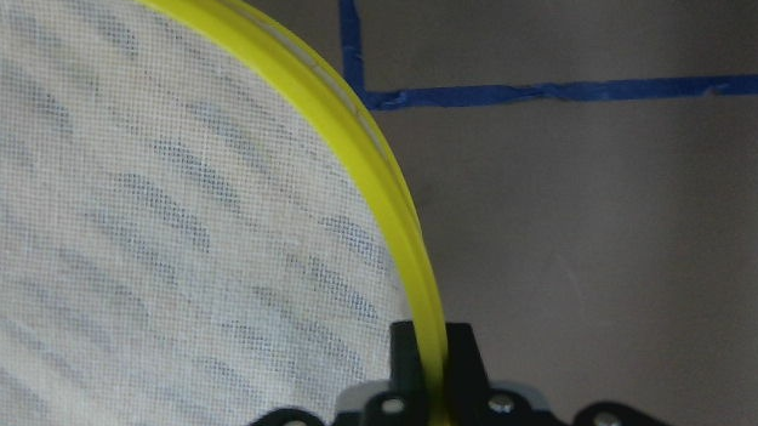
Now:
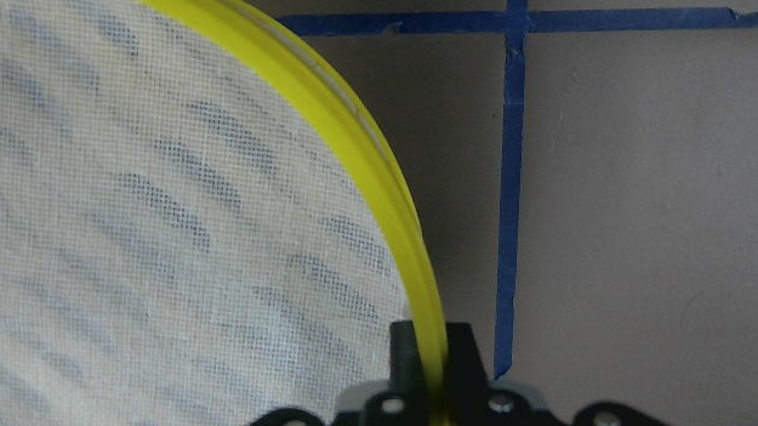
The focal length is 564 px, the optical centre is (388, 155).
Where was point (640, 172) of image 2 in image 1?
out of view
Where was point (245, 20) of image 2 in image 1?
moved
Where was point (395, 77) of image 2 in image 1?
[714, 137]
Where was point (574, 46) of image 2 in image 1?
out of view
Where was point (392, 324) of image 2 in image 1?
moved
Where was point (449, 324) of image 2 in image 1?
on the gripper
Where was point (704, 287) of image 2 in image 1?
out of view
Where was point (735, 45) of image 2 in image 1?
out of view
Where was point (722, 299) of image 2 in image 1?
out of view
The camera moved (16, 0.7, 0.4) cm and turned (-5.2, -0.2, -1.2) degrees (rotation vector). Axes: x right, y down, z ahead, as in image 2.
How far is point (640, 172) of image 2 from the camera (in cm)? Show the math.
In image 1: out of view, so can't triangulate
Depth by eye ≈ 28.6 cm
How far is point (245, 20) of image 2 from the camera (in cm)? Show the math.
In image 1: it moved, so can't triangulate
Depth by eye ≈ 12.7 cm
